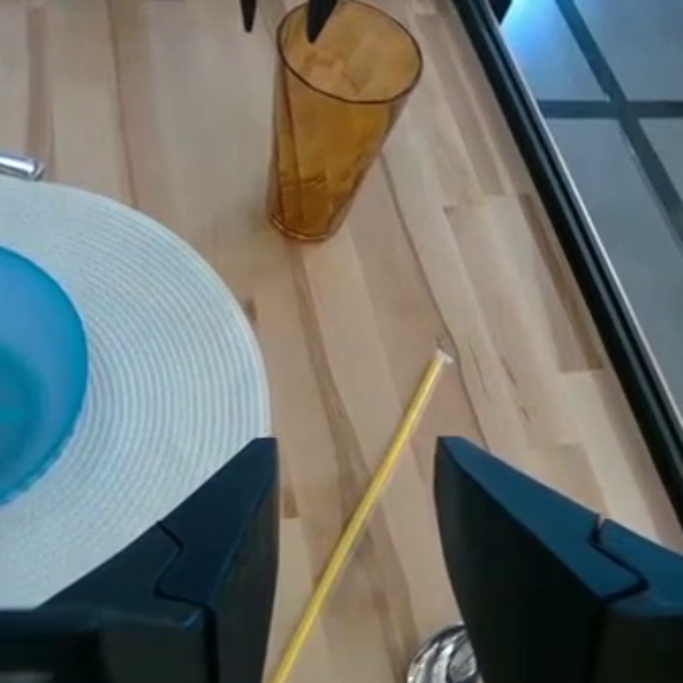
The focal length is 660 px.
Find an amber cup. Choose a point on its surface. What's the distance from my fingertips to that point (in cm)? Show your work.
Where the fingertips would meet: pixel (373, 473), depth ≈ 10.9 cm
Amber cup: pixel (345, 73), depth ≈ 43.5 cm
Forward = object depth − fingertip depth = 43.5 − 10.9 = 32.6 cm
Right of the fingertips ≈ 1.4 cm
Down from the fingertips ≈ -20.8 cm
Distance = √(forward² + right² + down²) = √(32.6² + 1.4² + (-20.8)²) = 38.7 cm
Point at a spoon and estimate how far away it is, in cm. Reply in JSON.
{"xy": [444, 669], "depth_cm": 40.0}
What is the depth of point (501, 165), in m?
0.593
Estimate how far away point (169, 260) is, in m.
0.487
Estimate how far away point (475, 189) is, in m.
0.574
